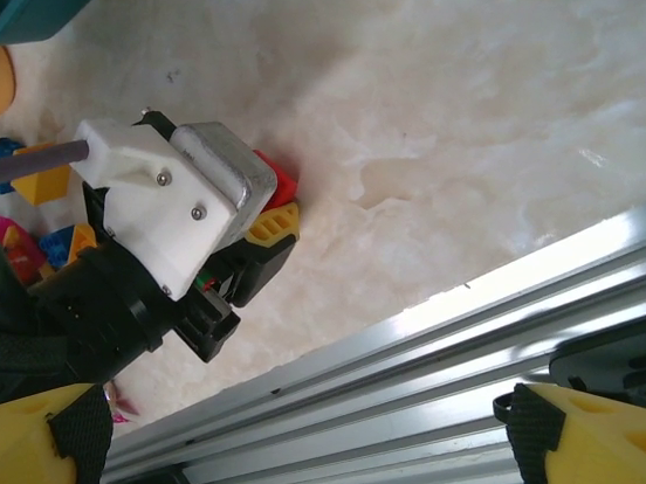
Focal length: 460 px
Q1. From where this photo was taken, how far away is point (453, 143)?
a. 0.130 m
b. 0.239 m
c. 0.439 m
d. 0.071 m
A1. b

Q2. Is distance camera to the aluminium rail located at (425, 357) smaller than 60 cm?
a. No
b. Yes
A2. b

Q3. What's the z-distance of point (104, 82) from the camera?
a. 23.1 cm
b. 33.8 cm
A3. b

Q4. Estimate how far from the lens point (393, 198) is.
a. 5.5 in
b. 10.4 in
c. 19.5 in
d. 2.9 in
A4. b

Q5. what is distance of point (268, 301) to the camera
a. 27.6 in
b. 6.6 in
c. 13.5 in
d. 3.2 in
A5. c

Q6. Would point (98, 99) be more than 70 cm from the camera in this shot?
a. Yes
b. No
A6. b

